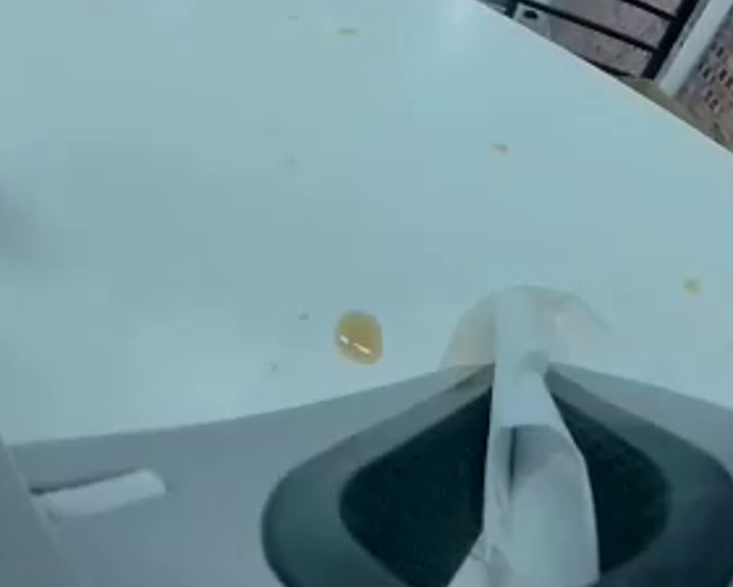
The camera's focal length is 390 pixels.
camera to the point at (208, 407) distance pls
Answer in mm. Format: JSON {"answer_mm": 124}
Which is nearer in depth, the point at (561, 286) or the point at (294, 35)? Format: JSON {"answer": "point at (561, 286)"}
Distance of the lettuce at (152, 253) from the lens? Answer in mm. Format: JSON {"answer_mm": null}
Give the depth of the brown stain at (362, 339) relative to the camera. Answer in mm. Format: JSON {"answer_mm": 136}
